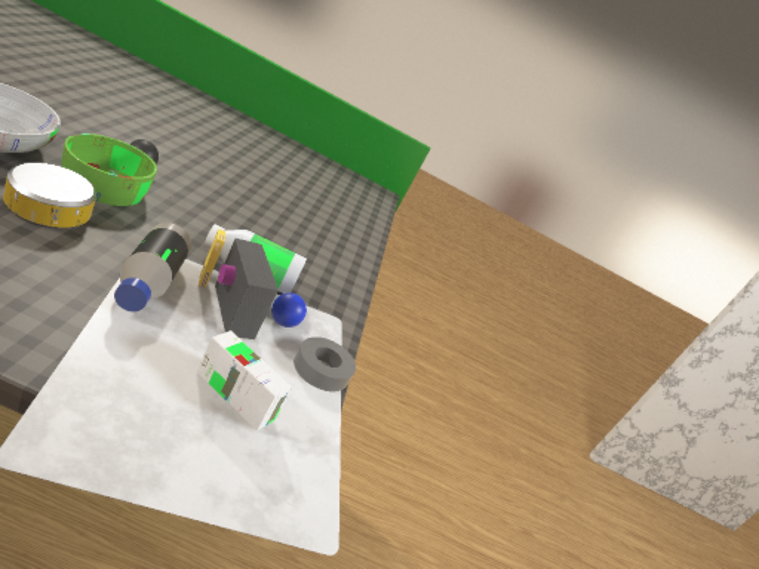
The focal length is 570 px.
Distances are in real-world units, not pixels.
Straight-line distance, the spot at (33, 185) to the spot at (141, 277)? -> About 169 mm.
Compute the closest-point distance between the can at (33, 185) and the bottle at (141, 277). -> About 67 mm.
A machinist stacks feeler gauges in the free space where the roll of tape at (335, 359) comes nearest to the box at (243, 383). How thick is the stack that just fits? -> About 72 mm.
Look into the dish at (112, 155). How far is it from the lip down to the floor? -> About 38 mm.
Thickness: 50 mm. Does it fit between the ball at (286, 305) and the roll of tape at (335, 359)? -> No.
